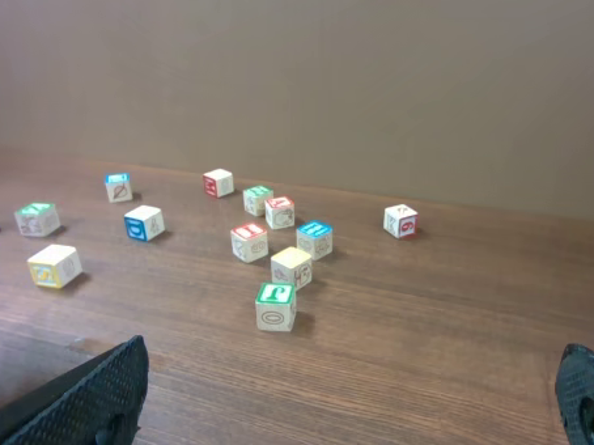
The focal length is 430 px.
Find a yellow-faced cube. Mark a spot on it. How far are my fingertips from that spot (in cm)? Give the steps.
Where the fingertips would meet: pixel (352, 364), depth ≈ 9.5 cm
Yellow-faced cube: pixel (292, 261), depth ≈ 41.6 cm
Forward = object depth - fingertip depth = 41.6 - 9.5 = 32.1 cm
Right of the fingertips ≈ -5.9 cm
Down from the fingertips ≈ 1.7 cm
Distance = sqrt(forward^2 + right^2 + down^2) = sqrt(32.1^2 + (-5.9)^2 + 1.7^2) = 32.7 cm
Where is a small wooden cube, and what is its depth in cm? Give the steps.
Position in the image: (56, 262)
Edge pixels: (44, 248), (66, 283)
Span in the image = sqrt((66 - 44)^2 + (283 - 248)^2) = 41 px
Real span ≈ 4.1 cm
Depth = focal length * real span / span in the image = 430 * 4.1 / 41 = 43.0 cm
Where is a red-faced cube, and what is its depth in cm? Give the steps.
Position in the image: (399, 215)
Edge pixels: (401, 204), (401, 237)
Span in the image = 237 - 204 = 33 px
Real span ≈ 4.0 cm
Depth = focal length * real span / span in the image = 430 * 4.0 / 33 = 52.1 cm
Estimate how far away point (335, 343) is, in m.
0.355
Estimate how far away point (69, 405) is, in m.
0.069
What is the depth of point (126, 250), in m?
0.474
